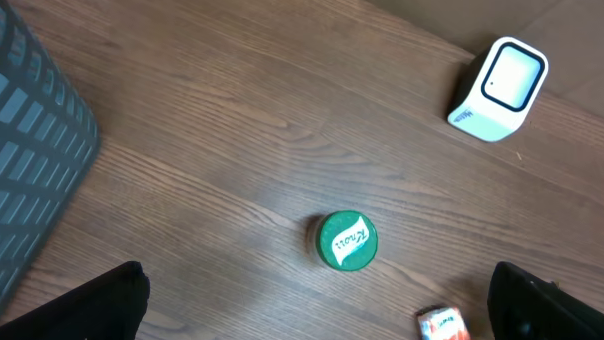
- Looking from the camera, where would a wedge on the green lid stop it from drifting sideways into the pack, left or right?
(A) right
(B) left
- (A)
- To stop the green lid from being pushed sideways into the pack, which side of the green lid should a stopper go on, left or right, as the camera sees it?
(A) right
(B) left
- (A)
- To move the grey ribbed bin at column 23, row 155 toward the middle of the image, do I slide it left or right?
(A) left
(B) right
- (B)
